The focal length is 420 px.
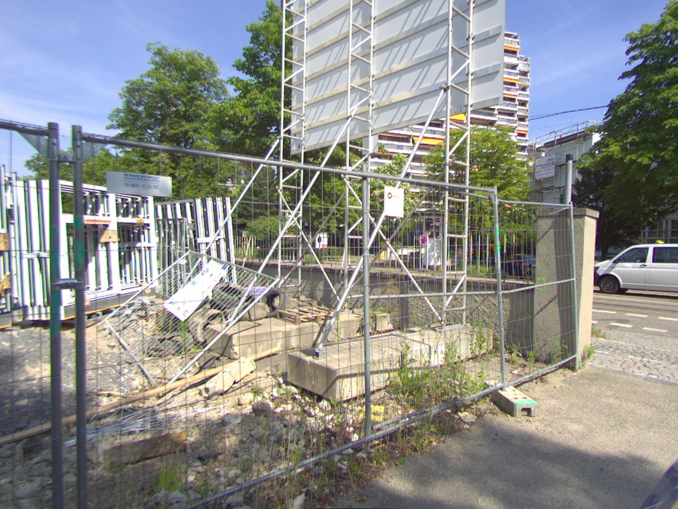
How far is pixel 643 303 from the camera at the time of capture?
41.0ft

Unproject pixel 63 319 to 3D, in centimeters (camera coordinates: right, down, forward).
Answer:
(-469, 106, 734)

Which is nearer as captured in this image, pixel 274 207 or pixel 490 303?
pixel 490 303

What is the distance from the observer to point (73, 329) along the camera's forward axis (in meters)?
7.49

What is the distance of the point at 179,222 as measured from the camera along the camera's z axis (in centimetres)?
1032

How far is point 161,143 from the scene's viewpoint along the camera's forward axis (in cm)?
216

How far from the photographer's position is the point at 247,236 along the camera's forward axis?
11659mm

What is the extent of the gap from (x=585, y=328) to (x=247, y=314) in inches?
277

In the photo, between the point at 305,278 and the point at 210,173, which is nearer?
the point at 305,278

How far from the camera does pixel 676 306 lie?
12.1 meters

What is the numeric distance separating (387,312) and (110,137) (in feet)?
19.0

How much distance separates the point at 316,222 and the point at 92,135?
3782 cm

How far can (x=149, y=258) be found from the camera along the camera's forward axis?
32.2ft

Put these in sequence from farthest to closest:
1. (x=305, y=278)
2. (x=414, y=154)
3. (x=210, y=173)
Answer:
(x=210, y=173) > (x=305, y=278) > (x=414, y=154)

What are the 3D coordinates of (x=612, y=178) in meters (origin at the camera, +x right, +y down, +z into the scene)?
(17.17, -4.60, 25.81)

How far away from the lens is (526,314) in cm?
565

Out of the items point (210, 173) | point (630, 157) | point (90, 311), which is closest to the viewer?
point (90, 311)

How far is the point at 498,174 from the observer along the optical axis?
2809cm

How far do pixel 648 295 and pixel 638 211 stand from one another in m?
10.5

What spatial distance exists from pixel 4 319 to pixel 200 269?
2.75 m

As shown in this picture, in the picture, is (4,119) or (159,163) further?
(159,163)

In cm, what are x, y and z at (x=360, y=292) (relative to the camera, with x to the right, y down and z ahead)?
(43, 71, 811)

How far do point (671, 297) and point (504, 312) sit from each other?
12963 mm
